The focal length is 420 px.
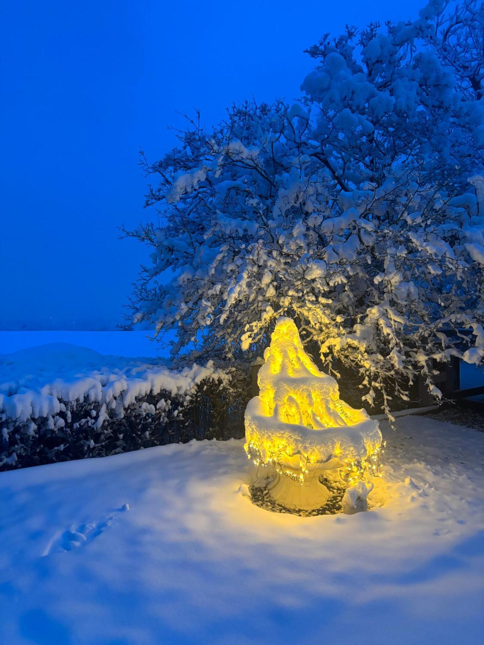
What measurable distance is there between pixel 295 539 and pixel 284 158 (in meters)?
5.90

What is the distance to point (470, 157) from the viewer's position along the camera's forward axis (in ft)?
25.1

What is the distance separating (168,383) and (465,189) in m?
6.07

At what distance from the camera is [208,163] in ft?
20.7

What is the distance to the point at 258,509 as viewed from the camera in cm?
389

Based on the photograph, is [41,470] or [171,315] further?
[171,315]

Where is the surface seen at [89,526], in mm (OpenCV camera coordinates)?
(-1251, 1677, 3482)

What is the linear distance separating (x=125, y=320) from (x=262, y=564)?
5571 mm

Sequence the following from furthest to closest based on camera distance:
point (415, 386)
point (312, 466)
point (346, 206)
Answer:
point (415, 386) → point (346, 206) → point (312, 466)

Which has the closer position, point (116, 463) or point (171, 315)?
point (116, 463)

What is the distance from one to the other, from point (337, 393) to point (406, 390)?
4747 mm

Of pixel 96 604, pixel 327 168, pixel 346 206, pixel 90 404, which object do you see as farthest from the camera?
pixel 327 168

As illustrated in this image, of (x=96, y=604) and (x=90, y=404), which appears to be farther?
(x=90, y=404)

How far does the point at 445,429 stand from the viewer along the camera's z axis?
6.96 metres

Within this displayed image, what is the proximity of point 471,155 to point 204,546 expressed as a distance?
25.4 ft

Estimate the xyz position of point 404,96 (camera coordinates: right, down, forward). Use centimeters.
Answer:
(275, -381, 717)

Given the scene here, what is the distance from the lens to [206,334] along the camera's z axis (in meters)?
7.25

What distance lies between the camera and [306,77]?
820 centimetres

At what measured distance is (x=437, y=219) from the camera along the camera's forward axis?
5.73 meters

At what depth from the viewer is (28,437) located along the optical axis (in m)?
4.46

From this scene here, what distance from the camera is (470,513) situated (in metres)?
3.80

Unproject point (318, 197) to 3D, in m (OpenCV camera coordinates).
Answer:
(1.16, -1.90, 6.42)

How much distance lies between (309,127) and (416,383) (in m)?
5.70
